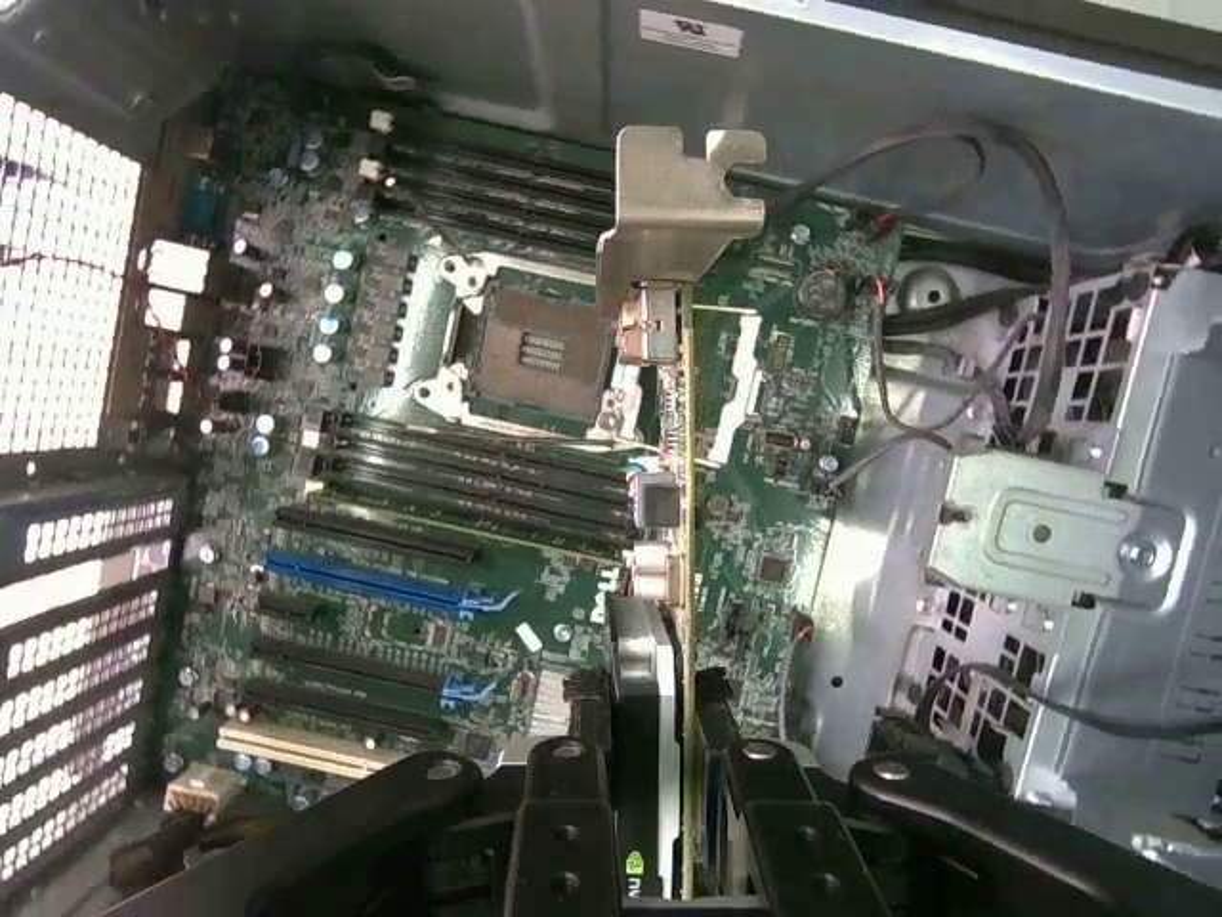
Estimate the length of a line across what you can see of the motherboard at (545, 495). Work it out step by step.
Physical size ≈ 28.4 cm
Edge pixels: (201, 418), (821, 558)
Size in the image = √((821 − 201)² + (558 − 418)²) = 636 px
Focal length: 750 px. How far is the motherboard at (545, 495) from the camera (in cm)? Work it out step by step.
Distance from the camera = focal length × physical size ÷ size in the image = 750 × 28.4 ÷ 636 = 33.5 cm
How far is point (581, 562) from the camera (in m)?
0.34
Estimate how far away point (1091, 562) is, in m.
0.26
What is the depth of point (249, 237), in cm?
32.9
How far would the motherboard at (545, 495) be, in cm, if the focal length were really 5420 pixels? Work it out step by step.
Distance from the camera = focal length × physical size ÷ size in the image = 5420 × 28.4 ÷ 636 = 242.0 cm
